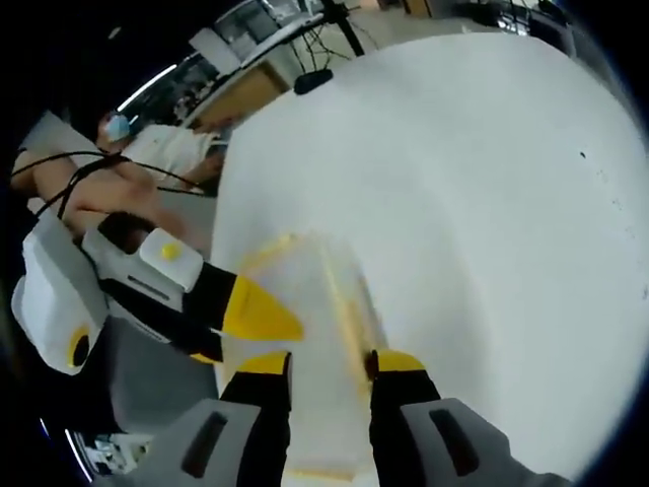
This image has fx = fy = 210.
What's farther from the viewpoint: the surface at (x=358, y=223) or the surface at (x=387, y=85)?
the surface at (x=387, y=85)

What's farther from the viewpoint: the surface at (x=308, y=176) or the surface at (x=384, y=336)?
the surface at (x=308, y=176)

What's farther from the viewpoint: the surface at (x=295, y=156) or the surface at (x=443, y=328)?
the surface at (x=295, y=156)

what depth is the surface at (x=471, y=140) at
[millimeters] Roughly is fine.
188 mm

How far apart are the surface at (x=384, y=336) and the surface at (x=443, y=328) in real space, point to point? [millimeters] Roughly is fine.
52 mm

